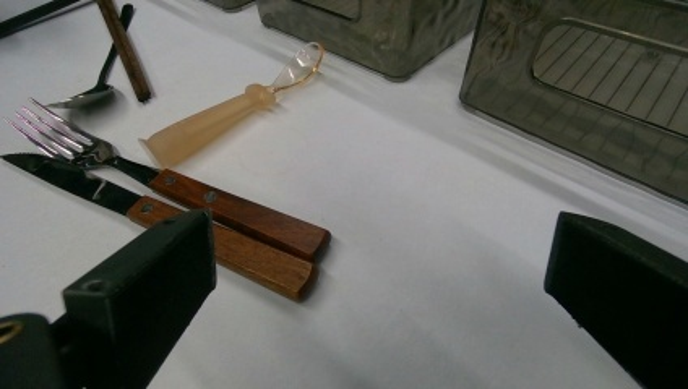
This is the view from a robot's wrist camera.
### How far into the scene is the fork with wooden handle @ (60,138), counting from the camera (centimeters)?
It's roughly 20.3 centimeters from the lens.

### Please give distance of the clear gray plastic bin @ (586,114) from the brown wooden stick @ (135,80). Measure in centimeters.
My estimate is 27.9 centimeters.

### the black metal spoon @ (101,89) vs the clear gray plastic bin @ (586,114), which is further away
The black metal spoon is deeper.

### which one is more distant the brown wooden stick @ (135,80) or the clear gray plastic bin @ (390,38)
The brown wooden stick sits farther back.

